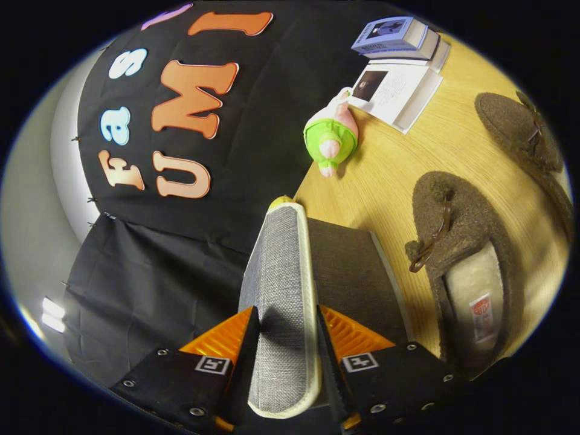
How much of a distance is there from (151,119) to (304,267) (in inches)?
34.28

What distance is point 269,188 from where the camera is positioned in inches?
33.85

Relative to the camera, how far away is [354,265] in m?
0.219

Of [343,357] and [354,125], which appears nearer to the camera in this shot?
[343,357]

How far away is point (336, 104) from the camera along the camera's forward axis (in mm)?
319

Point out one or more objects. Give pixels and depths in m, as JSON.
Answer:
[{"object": "green plush toy", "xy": [331, 139], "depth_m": 0.342}, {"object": "wooden tabletop", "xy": [407, 163], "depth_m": 0.256}, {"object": "storage box", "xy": [350, 272], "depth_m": 0.206}]

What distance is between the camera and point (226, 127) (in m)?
0.637

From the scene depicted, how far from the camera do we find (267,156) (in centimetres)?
74.2

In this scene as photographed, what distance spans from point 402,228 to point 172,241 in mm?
1133

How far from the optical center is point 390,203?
0.920ft

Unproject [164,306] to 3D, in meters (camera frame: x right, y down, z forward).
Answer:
(-0.629, 0.504, 0.746)

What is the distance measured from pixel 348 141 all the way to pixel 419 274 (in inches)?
11.96

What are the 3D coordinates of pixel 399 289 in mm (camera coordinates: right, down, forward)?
(142, 104, 213)

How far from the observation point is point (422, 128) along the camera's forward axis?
0.734 ft

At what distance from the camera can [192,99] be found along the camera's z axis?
1.729ft

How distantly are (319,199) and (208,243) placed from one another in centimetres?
78.5

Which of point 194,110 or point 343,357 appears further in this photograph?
point 194,110

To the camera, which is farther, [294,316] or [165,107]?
[165,107]
